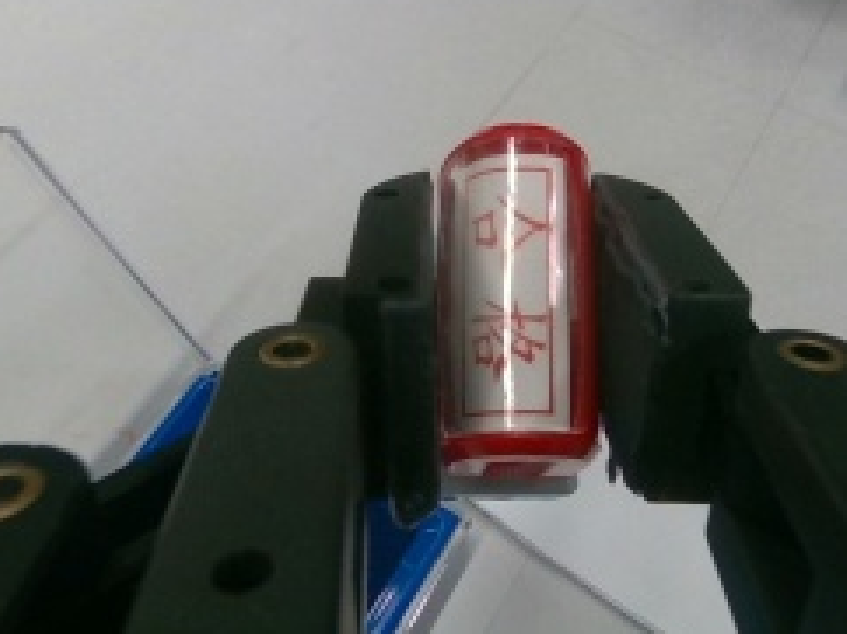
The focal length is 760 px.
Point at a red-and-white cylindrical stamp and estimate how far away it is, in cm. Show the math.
Location: (516, 302)
Opposite edges: (513, 124), (520, 488)
Size in pixels = sqrt((520 - 513)**2 + (488 - 124)**2) = 364 px
Real size ~ 5.1 cm
Distance = focal length * real size / size in pixels = 760 * 5.1 / 364 = 10.6 cm
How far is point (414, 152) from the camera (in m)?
0.277
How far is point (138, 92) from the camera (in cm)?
28.8
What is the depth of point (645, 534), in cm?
20.9
